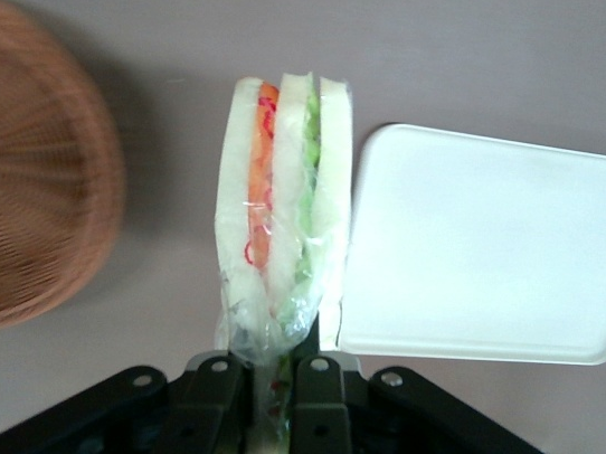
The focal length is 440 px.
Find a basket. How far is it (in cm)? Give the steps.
Location: (21, 158)
Edges: (39, 27), (39, 313)
Apparent size = 313 − 27 = 286 px
Physical size ≈ 24.1 cm
Depth = focal length × physical size / apparent size = 440 × 24.1 / 286 = 37.1 cm
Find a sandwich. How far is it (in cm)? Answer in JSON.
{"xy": [285, 207], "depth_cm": 13.1}
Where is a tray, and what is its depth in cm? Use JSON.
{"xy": [502, 248], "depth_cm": 48.2}
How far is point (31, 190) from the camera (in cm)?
38.8
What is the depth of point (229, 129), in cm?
14.2
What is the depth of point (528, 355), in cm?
53.6
